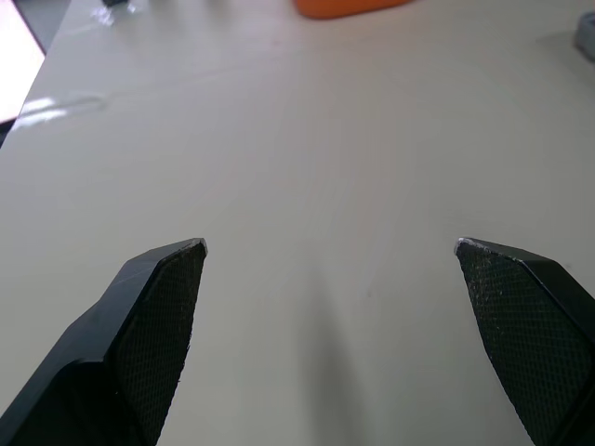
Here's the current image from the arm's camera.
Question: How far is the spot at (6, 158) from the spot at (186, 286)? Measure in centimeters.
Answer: 33.5

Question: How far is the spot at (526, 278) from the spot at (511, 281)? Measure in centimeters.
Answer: 0.5

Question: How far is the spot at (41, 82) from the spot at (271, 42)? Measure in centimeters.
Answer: 26.1

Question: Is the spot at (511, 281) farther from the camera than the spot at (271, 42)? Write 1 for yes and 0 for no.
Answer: 0

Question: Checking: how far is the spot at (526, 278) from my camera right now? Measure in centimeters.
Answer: 7.2

